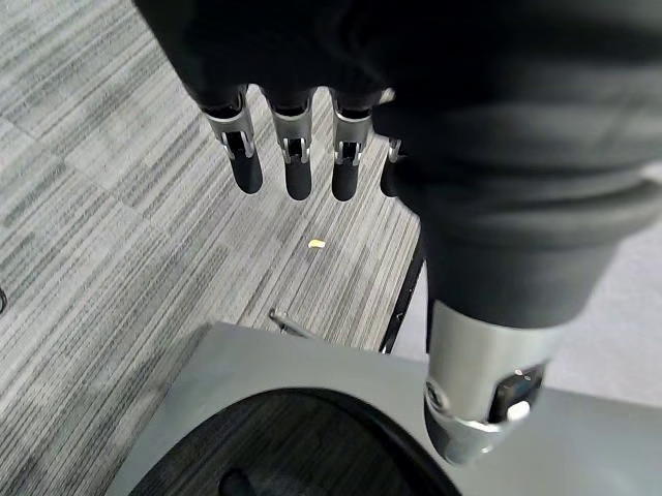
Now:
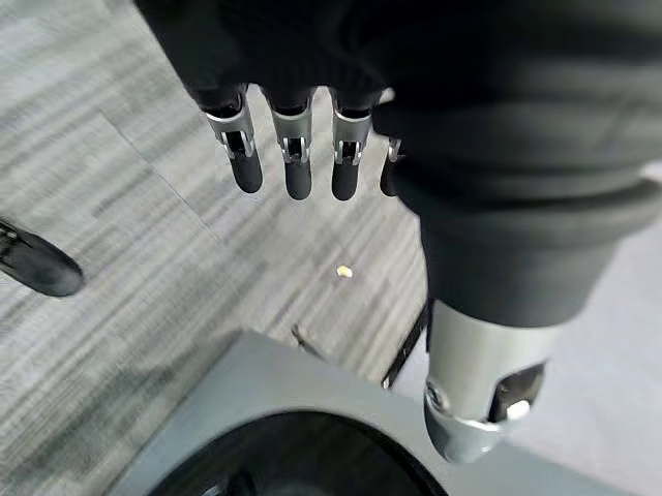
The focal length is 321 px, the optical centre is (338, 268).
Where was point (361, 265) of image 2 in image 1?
[334, 235]
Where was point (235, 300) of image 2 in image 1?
[196, 294]
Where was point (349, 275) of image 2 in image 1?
[322, 248]
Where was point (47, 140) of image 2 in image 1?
out of view
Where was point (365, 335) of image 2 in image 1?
[352, 308]
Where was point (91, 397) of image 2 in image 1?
[46, 426]
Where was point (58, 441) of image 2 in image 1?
[21, 478]
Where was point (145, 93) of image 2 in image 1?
[37, 78]
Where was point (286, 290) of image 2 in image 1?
[253, 275]
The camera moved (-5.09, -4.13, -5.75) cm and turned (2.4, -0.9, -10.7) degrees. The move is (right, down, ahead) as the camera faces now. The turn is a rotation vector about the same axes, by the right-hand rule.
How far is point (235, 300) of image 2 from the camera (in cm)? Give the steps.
Same point in image 1: (196, 294)
Lens distortion: small
With the camera's turn undone = (196, 294) rotated by (-2.4, 0.9, 10.7) degrees = (198, 281)
Disparity in x = 198 - 235 = -37 px
Pixels from centre = 198 - 338 = -140 px
Depth = (focal length * move right - pixels from centre * move ahead) / disparity = (321 * (-5.09) - (-140) * (-5.75)) / (-37) = (-1633.89 - 805) / (-37) = -2438.89 / (-37) = 65.9 cm
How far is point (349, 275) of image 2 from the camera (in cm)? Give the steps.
Same point in image 1: (322, 248)
Lens distortion: small
With the camera's turn undone = (322, 248) rotated by (-2.4, 0.9, 10.7) degrees = (330, 259)
Disparity in x = 330 - 349 = -19 px
Pixels from centre = 330 - 338 = -8 px
Depth = (focal length * move right - pixels from centre * move ahead) / disparity = (321 * (-5.09) - (-8) * (-5.75)) / (-19) = (-1633.89 - 46) / (-19) = -1679.89 / (-19) = 88.4 cm
